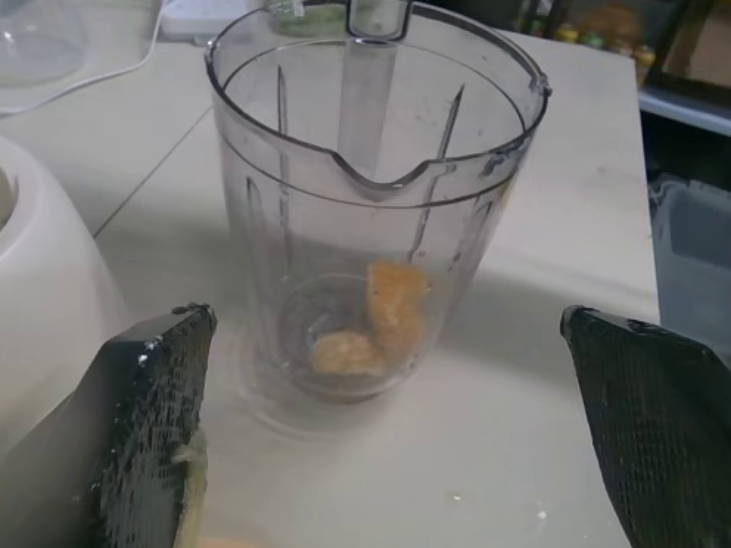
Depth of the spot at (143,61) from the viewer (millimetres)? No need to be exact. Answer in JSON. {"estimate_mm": 533}
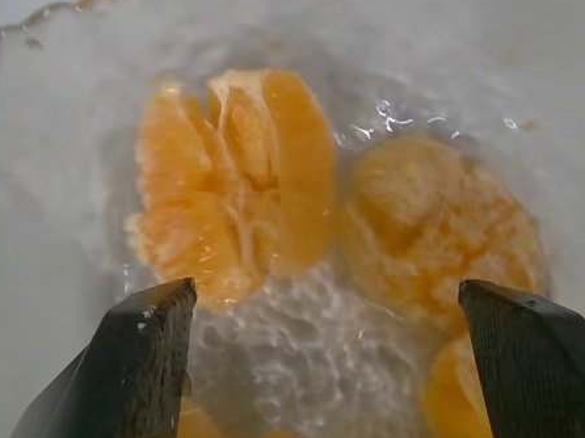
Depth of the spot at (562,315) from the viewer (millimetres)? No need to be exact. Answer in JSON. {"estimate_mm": 76}
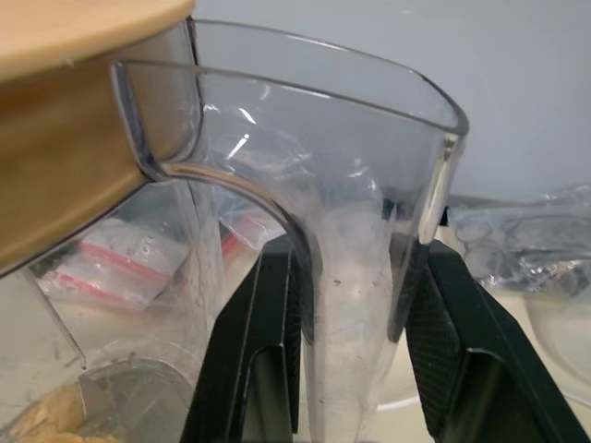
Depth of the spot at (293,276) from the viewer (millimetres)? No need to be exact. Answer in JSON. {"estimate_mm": 69}
